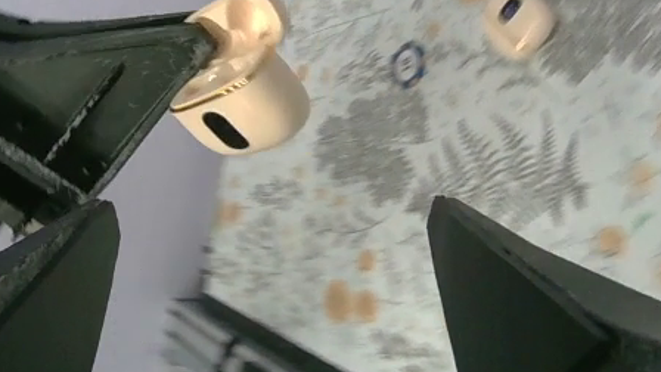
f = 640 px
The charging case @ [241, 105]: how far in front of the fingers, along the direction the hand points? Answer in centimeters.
Roughly 5.5 centimeters.

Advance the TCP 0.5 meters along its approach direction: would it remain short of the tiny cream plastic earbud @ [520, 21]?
Nope.

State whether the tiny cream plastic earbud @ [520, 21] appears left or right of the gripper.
Right.

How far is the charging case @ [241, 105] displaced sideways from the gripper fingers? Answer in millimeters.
10 millimeters left.

